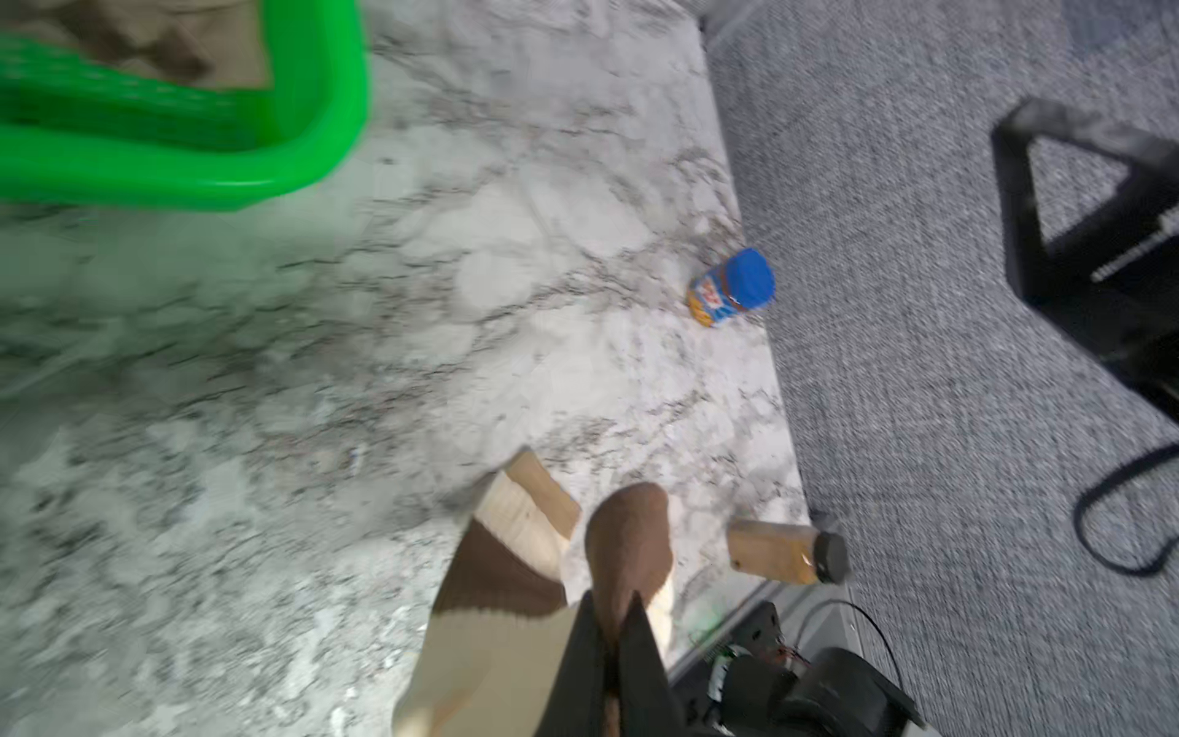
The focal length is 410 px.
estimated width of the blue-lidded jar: 5.0cm.
